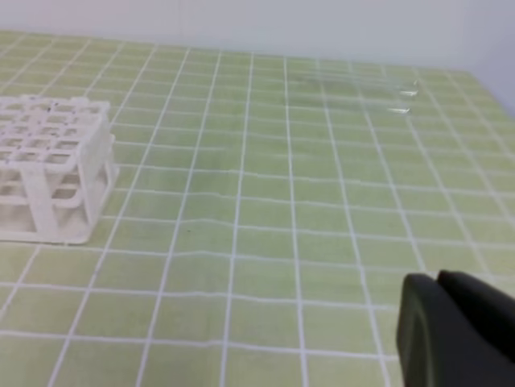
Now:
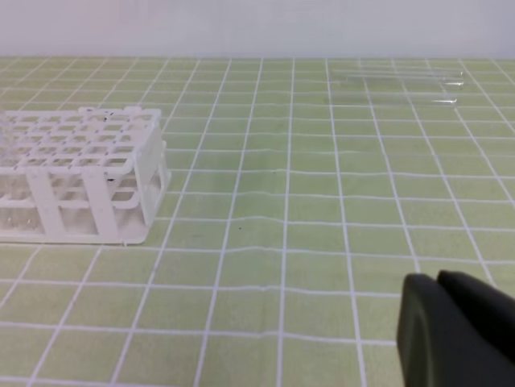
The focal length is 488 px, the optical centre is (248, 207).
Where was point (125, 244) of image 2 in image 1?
[66, 244]
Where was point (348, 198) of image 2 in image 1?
[299, 204]
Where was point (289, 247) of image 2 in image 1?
[238, 252]
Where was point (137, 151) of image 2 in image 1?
[81, 146]
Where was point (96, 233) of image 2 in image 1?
[35, 231]
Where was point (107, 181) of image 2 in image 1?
[48, 177]
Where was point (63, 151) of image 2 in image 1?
[1, 142]
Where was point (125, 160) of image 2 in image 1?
[68, 156]
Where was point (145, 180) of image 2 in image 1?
[89, 177]
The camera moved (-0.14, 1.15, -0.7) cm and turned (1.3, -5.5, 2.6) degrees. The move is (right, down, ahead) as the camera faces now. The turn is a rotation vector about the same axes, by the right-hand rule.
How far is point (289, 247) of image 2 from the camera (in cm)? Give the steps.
In image 1: (238, 252)
Lens distortion: small
Corrected for the turn = (238, 252) rotated by (-1.3, 5.5, -2.6) degrees = (287, 263)
Disparity in y = 263 - 247 = 16 px
Pixels from centre = 263 - 207 = 56 px
Depth = (focal length * move down - pixels from centre * move ahead) / disparity = (488 * 1.15 - 56 * (-0.7)) / 16 = (561.2 - (-39.2)) / 16 = 600.4 / 16 = 37.5 cm
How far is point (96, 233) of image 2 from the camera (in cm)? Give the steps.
In image 1: (35, 231)
Lens distortion: small
Corrected for the turn = (35, 231) rotated by (-1.3, 5.5, -2.6) degrees = (90, 249)
Disparity in y = 249 - 233 = 16 px
Pixels from centre = 249 - 207 = 42 px
Depth = (focal length * move down - pixels from centre * move ahead) / disparity = (488 * 1.15 - 42 * (-0.7)) / 16 = (561.2 - (-29.4)) / 16 = 590.6 / 16 = 36.9 cm
